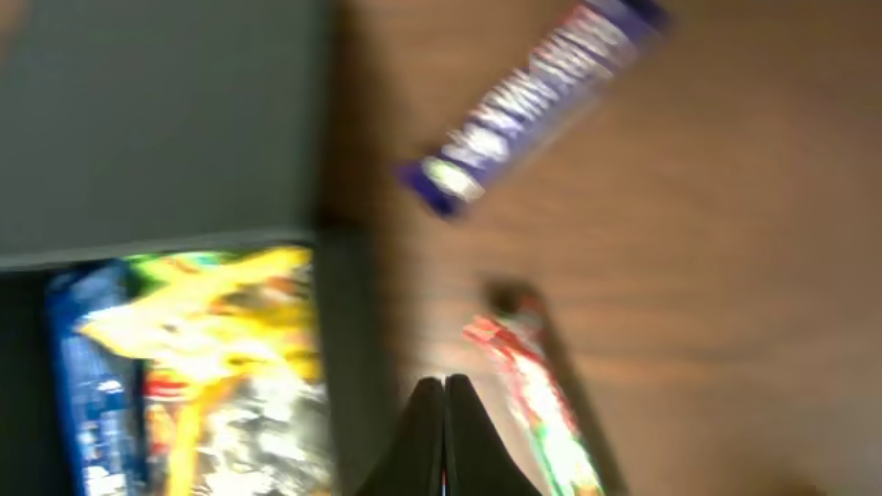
How far must I translate sideways so my jaws align with the lid?
Left: 14.3 cm

How far must I translate sideways so my jaws align with the blue wrapper at x=97, y=374?
Left: 19.0 cm

What is the distance between the camera and the lid?
Approx. 22.8 cm

what is distance of the blue wrapper at x=97, y=374 to the camera
Approx. 24.7 cm

Using the camera on my hand, how far up or down is the lid from where I point?
Up: 4.9 cm

